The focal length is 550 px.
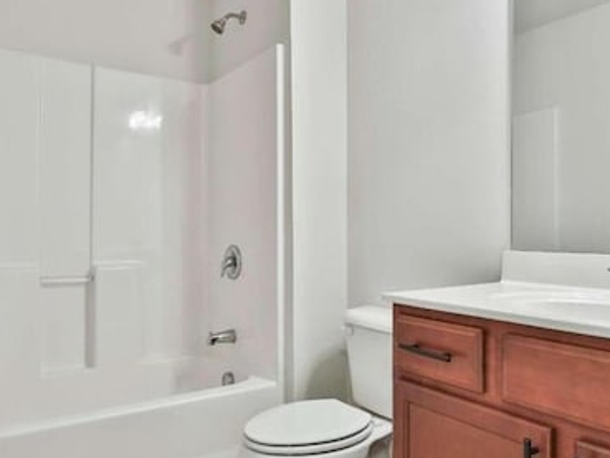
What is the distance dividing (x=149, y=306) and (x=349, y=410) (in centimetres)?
134

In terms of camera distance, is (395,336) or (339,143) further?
(339,143)

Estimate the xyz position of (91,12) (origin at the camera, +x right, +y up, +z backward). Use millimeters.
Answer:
(-1059, 1072, -2702)

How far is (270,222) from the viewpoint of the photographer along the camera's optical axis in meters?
2.42

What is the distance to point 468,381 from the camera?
1249 millimetres

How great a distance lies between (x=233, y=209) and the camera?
274 cm

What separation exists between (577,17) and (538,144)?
383 mm

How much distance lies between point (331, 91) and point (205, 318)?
137 centimetres

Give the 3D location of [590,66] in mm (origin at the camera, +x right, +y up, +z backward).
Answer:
(833, 472, -1639)

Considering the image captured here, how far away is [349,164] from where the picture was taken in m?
2.50

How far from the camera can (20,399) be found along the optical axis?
2.35 metres

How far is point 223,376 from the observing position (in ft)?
8.67

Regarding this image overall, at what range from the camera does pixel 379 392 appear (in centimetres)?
192

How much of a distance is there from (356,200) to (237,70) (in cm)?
90

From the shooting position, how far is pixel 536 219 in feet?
5.74

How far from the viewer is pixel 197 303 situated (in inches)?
116

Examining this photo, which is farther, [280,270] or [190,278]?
[190,278]

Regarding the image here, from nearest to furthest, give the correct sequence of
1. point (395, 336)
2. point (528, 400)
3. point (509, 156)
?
point (528, 400)
point (395, 336)
point (509, 156)

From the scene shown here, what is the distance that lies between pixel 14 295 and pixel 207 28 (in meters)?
1.72

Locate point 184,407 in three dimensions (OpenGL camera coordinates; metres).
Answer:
(-0.45, -0.67, -2.02)

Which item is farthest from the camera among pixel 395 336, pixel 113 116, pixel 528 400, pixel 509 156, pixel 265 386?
pixel 113 116

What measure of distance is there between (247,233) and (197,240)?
0.48 m

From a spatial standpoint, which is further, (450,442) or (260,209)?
(260,209)
